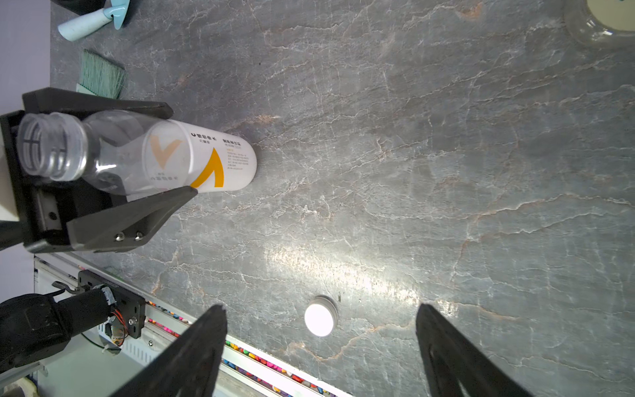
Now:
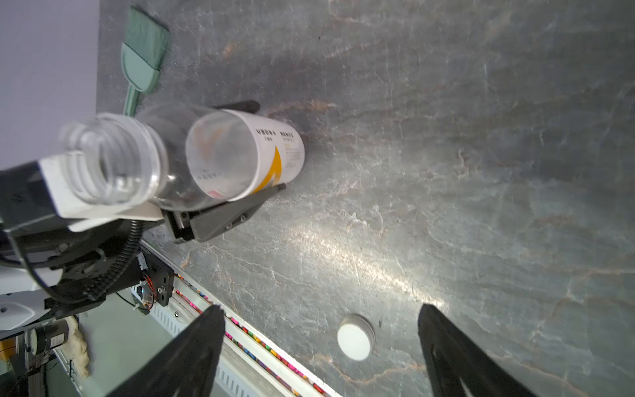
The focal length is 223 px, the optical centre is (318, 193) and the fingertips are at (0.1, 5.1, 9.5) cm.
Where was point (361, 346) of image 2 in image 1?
[325, 322]
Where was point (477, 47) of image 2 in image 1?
[377, 61]
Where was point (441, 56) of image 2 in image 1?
[353, 69]
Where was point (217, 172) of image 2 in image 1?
[172, 175]
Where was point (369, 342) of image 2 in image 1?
[332, 317]
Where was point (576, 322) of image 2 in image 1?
[477, 257]
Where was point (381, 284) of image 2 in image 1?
[335, 262]
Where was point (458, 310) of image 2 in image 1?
[397, 270]
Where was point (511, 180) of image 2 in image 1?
[416, 156]
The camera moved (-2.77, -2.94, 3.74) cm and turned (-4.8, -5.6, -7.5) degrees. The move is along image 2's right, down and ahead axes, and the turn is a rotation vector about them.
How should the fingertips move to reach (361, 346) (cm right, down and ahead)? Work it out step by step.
Match in image 1: (325, 322)
Lens distortion: small
Corrected for the turn = (325, 322) rotated by (4.8, 5.6, 7.5) degrees = (331, 300)
Shift in y = 300 − 346 = -46 px
Pixels from centre = 300 − 193 = 107 px
Depth = (focal length × move down − pixels from centre × move ahead) ÷ shift = (223 × (-2.94) − 107 × 3.74) ÷ (-46) = (-655.62 − 400.18) ÷ (-46) = -1055.8 ÷ (-46) = 23.0 cm
Right of the camera ≈ 4.3 cm
Down from the camera ≈ 14.8 cm
Offset = (right, down, depth) − fingertips = (4.3, 14.8, 23.0) − (0.1, 5.1, 9.5) = (4.2, 9.7, 13.5) cm
Between the fingers? no
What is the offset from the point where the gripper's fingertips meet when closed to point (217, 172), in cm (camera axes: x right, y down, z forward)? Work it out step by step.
Match in image 1: (172, 175)
Lens distortion: small
Corrected for the turn = (172, 175) rotated by (4.8, 5.6, 7.5) degrees = (204, 141)
Shift in y = 141 − 172 = -31 px
Pixels from centre = 141 − 193 = -52 px
Depth = (focal length × move down − pixels from centre × move ahead) ÷ shift = (223 × (-2.94) − (-52) × 3.74) ÷ (-31) = (-655.62 − (-194.48)) ÷ (-31) = -461.14 ÷ (-31) = 14.9 cm
Right of the camera = (x − centre x) × depth ÷ focal length = (217 − 318) × 14.9 ÷ 223 = -6.7 cm
Down from the camera = (y − centre y) × depth ÷ focal length = (172 − 193) × 14.9 ÷ 223 = -1.4 cm
Offset = (right, down, depth) − fingertips = (-6.7, -1.4, 14.9) − (0.1, 5.1, 9.5) = (-6.8, -6.5, 5.4) cm
Between the fingers? no
